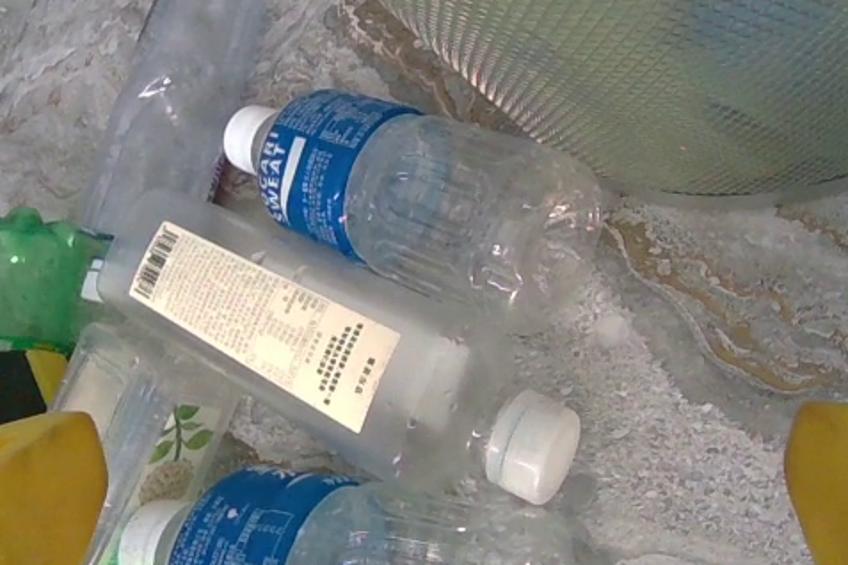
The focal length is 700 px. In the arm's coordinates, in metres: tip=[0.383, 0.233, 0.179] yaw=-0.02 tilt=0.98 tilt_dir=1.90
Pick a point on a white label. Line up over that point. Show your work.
White label: pixel (296, 338)
Going straight down, the gripper lands at: (674, 481)
Gap right in the image ≈ -0.105 m
Gap up in the image ≈ 0.047 m
Image right, in the arm's axes = (cos(yaw), sin(yaw)) = (cos(-0.02), sin(-0.02)) = (1.000, -0.020)
Image up, in the arm's axes = (-sin(yaw), cos(yaw)) = (0.020, 1.000)
Move = gap right · image right + gap up · image up = -0.105 · (1.000, -0.020) + 0.047 · (0.020, 1.000) = (-0.104, 0.049) m
Goal = tip + move = (0.383, 0.233) + (-0.104, 0.049) = (0.279, 0.282) m
Distance to move = √((-0.104)² + 0.049²) = 0.115 m
Already lined up (within 0.02 m)? 0.115 ≥ 0.02, so no
